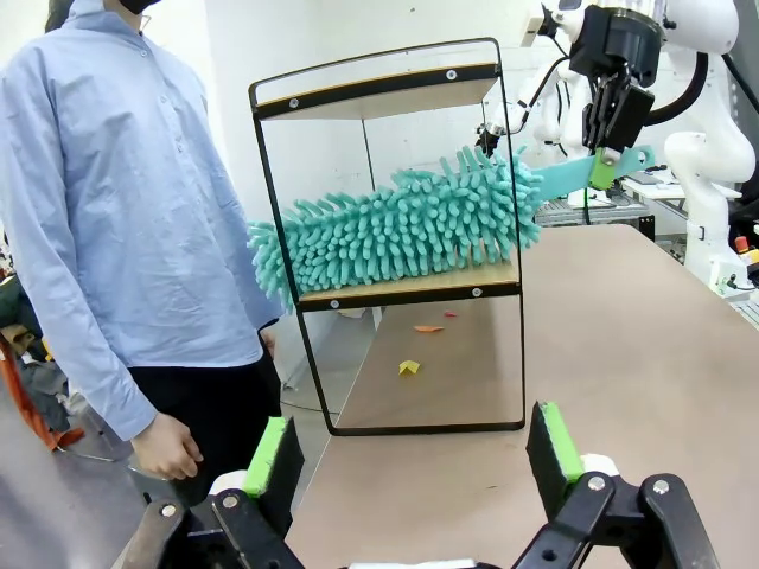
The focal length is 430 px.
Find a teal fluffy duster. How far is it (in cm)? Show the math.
Position in the image: (403, 232)
Opposite edges: (287, 239), (539, 195)
Size in pixels = √((539 - 287)² + (239 - 195)²) = 256 px
Real size ≈ 22.4 cm
Distance = focal length · real size / size in pixels = 430 · 22.4 / 256 = 37.6 cm
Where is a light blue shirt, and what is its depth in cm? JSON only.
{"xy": [108, 213], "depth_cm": 46.6}
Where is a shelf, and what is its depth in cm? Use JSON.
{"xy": [391, 285], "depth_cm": 38.3}
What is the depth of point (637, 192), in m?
1.87
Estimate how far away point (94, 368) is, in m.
0.43
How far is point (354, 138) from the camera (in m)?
3.39
